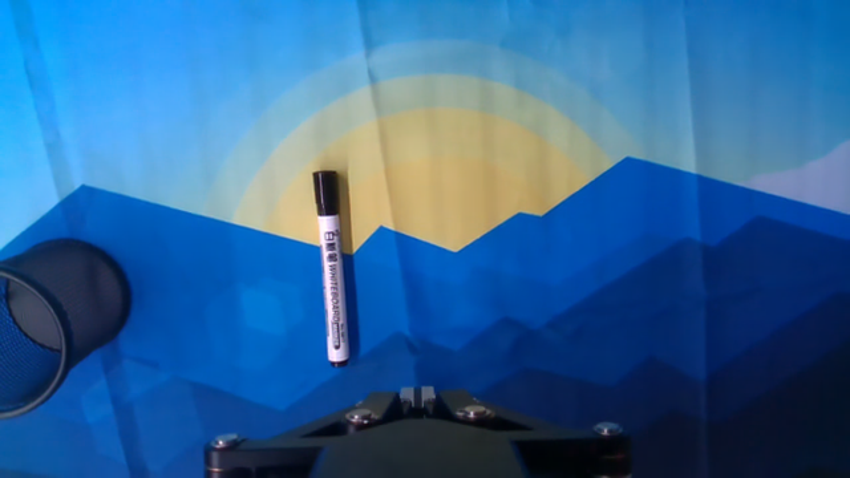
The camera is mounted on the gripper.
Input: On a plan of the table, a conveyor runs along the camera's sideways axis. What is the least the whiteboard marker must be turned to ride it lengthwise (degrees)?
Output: 87
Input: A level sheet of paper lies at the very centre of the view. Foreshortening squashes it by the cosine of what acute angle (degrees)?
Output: 11
